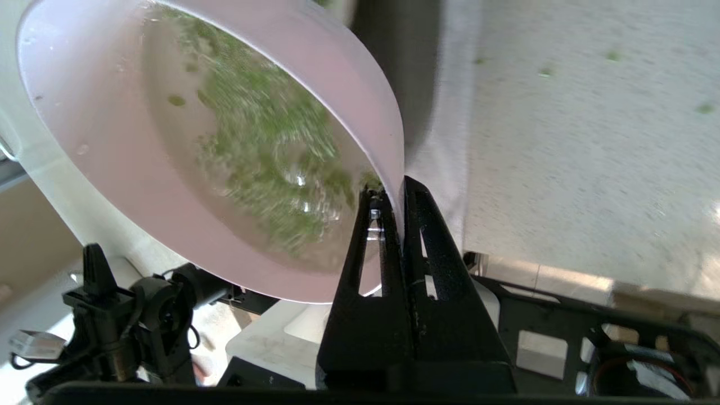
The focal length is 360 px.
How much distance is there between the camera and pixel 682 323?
39.5 centimetres

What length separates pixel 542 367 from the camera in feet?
1.551

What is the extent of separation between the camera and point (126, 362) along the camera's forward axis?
1.755ft

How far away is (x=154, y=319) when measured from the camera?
0.549m

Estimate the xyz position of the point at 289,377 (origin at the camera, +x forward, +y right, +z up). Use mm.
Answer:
(339, -67, -163)

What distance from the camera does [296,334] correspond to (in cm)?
39.4

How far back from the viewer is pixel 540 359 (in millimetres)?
470

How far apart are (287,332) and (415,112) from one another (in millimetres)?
275

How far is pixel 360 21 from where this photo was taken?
35.4 cm

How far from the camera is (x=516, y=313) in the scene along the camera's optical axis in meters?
0.465

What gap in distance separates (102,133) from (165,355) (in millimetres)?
541

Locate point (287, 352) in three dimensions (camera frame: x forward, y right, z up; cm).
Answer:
(36.8, -7.5, -15.2)

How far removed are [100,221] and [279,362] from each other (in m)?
0.895

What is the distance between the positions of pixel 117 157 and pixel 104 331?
462mm

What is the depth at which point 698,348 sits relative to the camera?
0.387 metres

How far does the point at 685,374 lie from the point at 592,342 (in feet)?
0.277

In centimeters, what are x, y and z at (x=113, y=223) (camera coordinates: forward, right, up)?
(94.6, -65.1, -5.1)
